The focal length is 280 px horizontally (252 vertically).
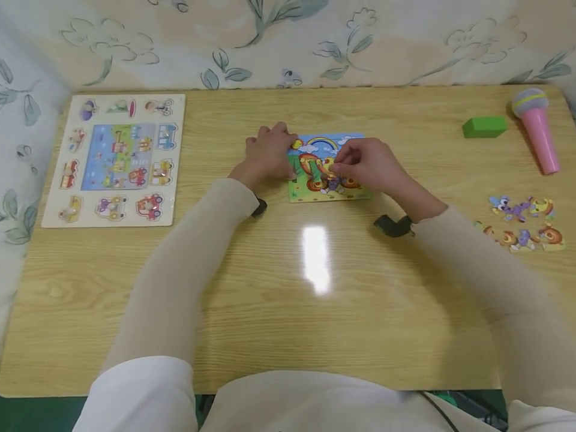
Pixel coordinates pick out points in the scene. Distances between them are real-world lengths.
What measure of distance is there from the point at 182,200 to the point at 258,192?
13.7 cm

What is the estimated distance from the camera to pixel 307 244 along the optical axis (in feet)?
7.396

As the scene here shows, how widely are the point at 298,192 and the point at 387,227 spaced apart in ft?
0.543

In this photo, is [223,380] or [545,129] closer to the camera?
[223,380]

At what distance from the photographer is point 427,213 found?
1.208 feet

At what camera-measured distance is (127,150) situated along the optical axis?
1.715 ft

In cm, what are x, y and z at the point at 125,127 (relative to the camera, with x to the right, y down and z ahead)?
(-31.1, -18.8, 53.7)

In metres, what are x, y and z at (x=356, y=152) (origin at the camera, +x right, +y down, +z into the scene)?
(0.106, -0.109, 0.438)

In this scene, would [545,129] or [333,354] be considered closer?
[333,354]

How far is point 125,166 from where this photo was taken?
0.512 m

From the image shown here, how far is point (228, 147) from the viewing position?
542mm

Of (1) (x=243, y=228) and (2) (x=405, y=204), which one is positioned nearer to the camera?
(2) (x=405, y=204)

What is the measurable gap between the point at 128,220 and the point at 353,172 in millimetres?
386

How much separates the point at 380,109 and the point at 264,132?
0.247m

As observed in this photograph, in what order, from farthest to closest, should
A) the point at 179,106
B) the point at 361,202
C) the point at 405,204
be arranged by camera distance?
the point at 179,106, the point at 361,202, the point at 405,204

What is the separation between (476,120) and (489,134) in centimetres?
3.9

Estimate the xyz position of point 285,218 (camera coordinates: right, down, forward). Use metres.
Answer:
(-0.004, 0.005, 0.494)

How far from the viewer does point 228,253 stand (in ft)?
1.549

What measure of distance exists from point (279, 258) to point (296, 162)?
0.197m

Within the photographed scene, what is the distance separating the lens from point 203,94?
565 mm

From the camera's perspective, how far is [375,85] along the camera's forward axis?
0.573m

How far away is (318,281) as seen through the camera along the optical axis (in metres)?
2.077

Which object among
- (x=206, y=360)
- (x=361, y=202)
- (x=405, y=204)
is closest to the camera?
(x=405, y=204)
